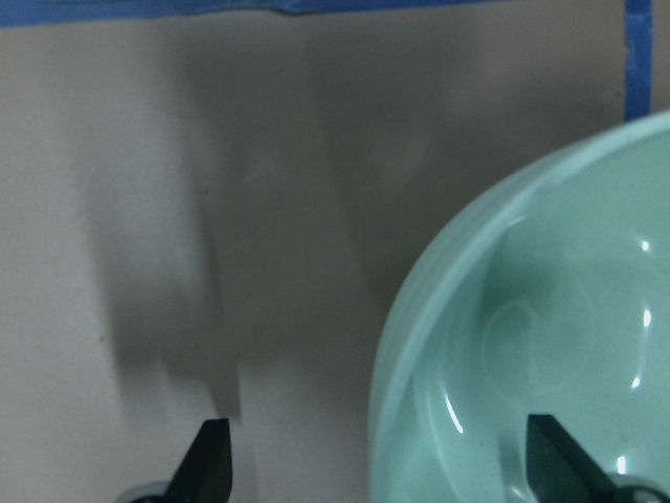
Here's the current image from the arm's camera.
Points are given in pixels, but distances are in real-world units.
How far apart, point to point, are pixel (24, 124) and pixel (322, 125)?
8.5 cm

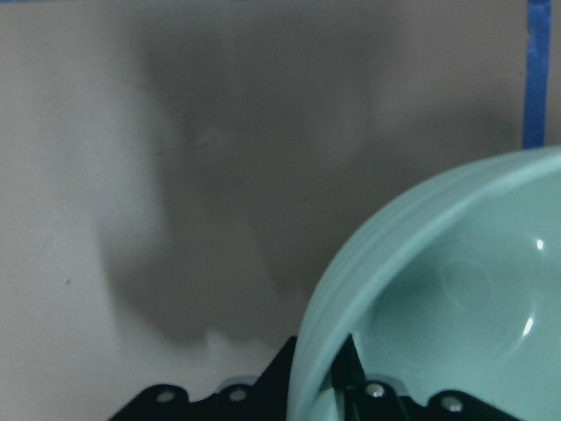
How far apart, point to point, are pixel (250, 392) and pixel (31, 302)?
9.0 cm

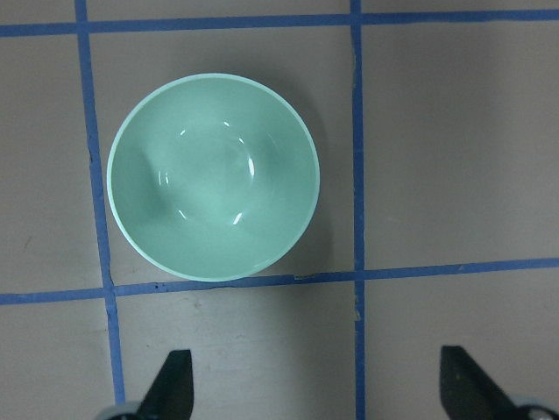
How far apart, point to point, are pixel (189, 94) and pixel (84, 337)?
25.7 cm

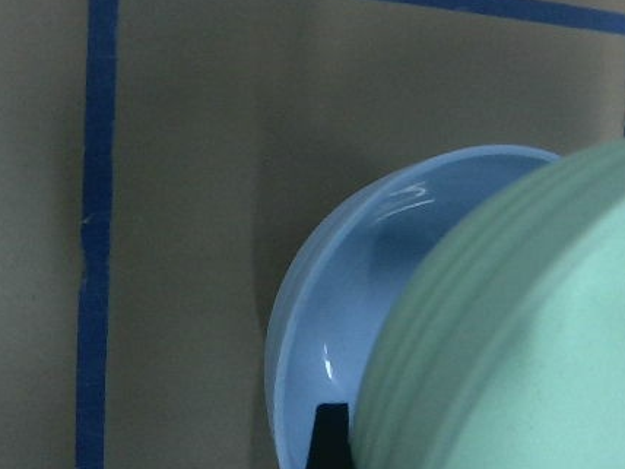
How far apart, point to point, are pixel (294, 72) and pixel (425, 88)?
5.8 cm

